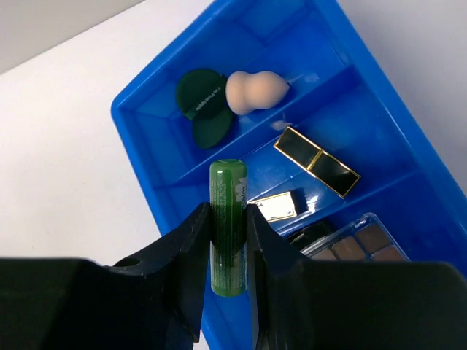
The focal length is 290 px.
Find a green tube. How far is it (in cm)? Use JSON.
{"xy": [228, 174], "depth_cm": 13.1}
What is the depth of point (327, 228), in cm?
23.9
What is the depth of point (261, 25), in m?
0.243
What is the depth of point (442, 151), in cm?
21.7
